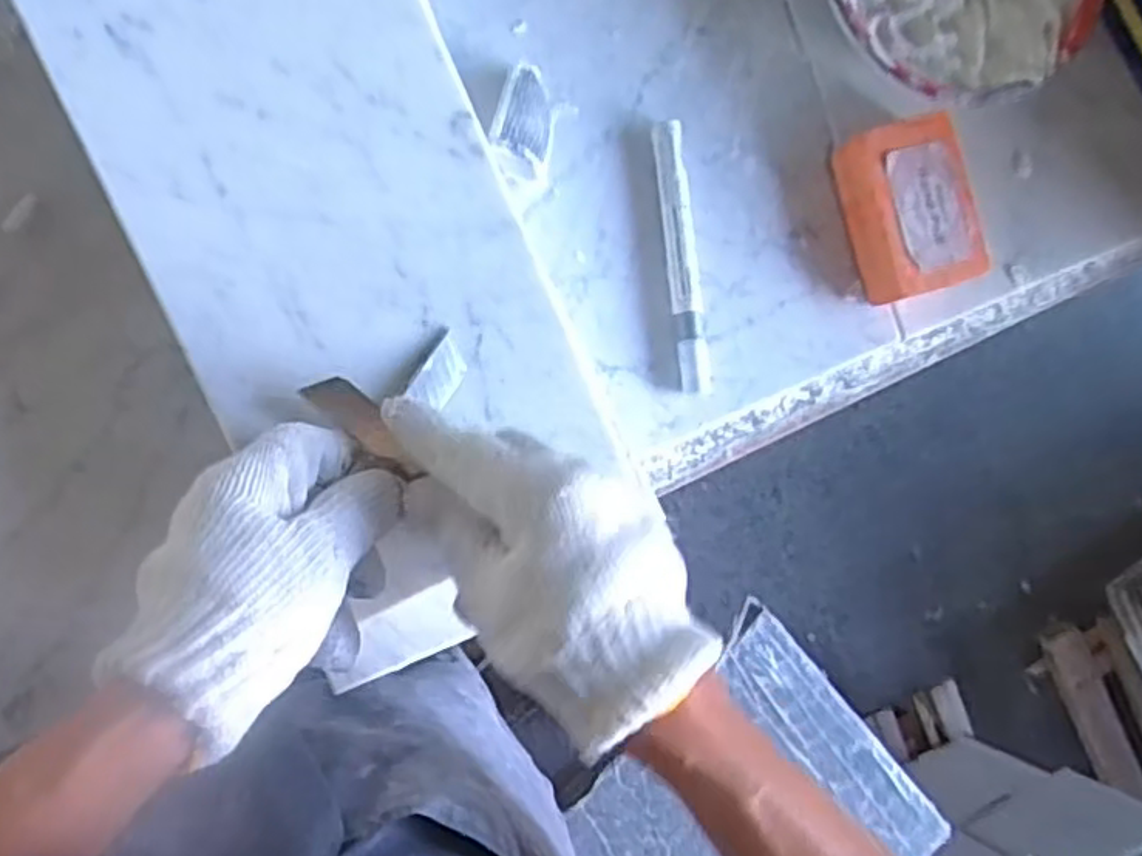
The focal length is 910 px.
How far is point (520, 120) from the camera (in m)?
0.459
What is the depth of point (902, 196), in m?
0.490
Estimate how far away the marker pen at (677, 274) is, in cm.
49.1
